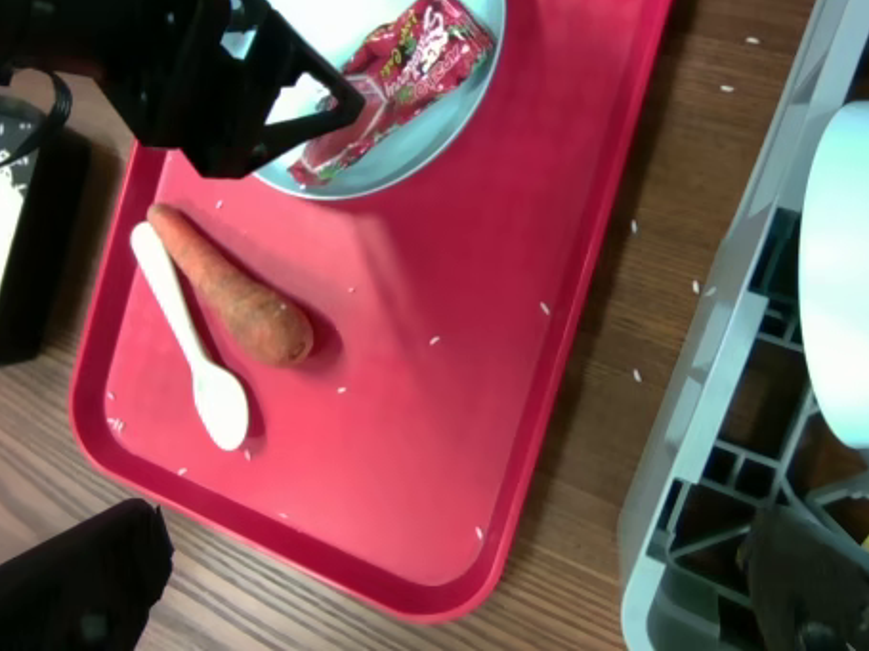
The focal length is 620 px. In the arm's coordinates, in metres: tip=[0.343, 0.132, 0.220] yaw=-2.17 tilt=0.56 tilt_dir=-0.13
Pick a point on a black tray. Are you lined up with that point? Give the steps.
Black tray: pixel (50, 231)
Going straight down, the gripper lands at: (578, 405)
Error right in the image: about -0.343 m
Error up in the image: about 0.105 m
Image right, in the arm's axes = (cos(yaw), sin(yaw)) = (cos(-2.17), sin(-2.17)) = (-0.564, -0.826)
Image up, in the arm's axes = (-sin(yaw), cos(yaw)) = (0.826, -0.564)
Move = error right * image right + error up * image up = -0.343 * (-0.564, -0.826) + 0.105 * (0.826, -0.564) = (0.280, 0.224) m
Goal = tip + move = (0.343, 0.132) + (0.280, 0.224) = (0.623, 0.356) m
Distance to move = sqrt(0.280^2 + 0.224^2) = 0.359 m
Lined up (within 0.02 m)? 0.359 >= 0.02, so no
